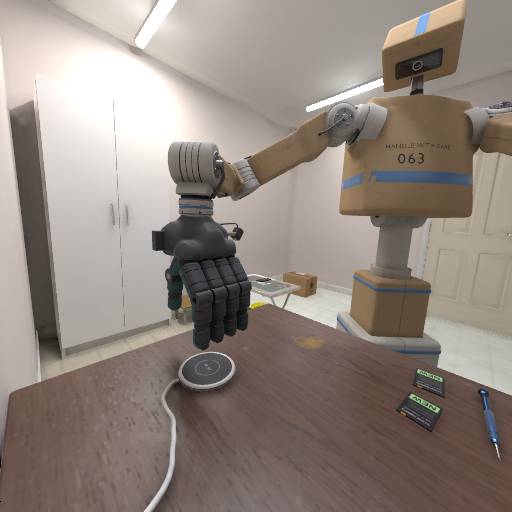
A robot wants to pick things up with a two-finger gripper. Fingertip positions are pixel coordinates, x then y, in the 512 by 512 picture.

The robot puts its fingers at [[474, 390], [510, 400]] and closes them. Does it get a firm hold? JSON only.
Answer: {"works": false, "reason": "slips"}

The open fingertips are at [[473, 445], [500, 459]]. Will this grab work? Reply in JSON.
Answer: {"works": false, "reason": "slips"}

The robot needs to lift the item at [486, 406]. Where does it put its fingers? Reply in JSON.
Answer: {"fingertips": [[473, 415], [504, 428]]}

